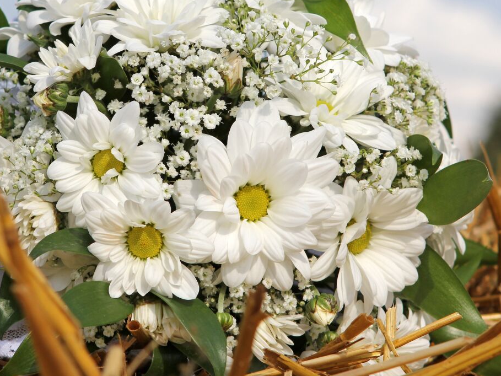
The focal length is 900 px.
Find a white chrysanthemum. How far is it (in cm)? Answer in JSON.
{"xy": [259, 197], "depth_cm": 32.9}
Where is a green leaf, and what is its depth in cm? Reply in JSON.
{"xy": [84, 310], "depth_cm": 31.7}
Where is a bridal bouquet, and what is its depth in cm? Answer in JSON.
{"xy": [171, 148], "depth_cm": 35.1}
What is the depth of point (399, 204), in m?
0.347
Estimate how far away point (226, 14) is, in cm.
35.4
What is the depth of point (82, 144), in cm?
33.1
